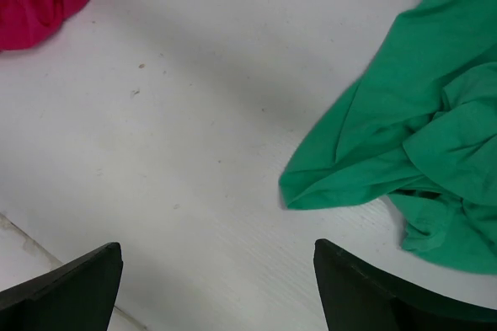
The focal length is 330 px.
the t-shirt near (8, 25) L/R = left
the t-shirt near (8, 25) depth value (cm) = 32.8
